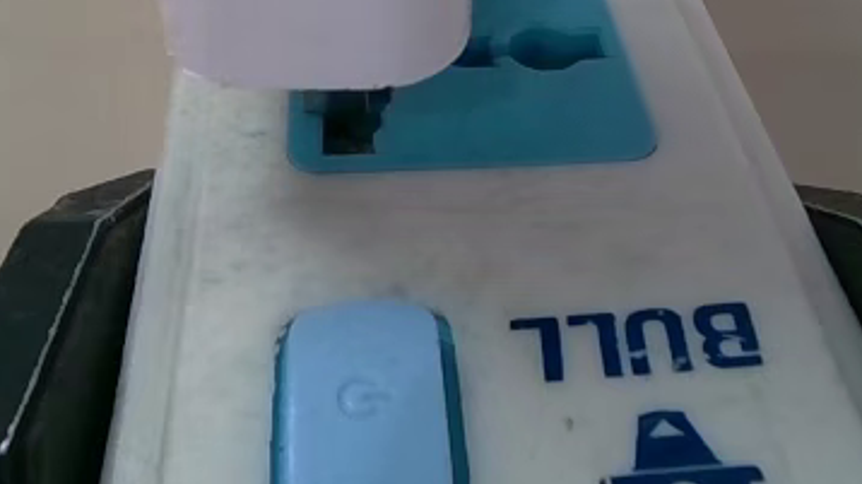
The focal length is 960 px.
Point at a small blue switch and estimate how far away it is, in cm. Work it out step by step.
Location: (364, 463)
Endpoints: (280, 434), (449, 434)
Span in pixels = 449 - 280 = 169 px
Real span ~ 1.1 cm
Distance from the camera = focal length * real span / span in pixels = 960 * 1.1 / 169 = 6.2 cm
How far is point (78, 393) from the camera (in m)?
0.068
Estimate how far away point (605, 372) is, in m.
0.069
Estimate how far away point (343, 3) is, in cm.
6.7
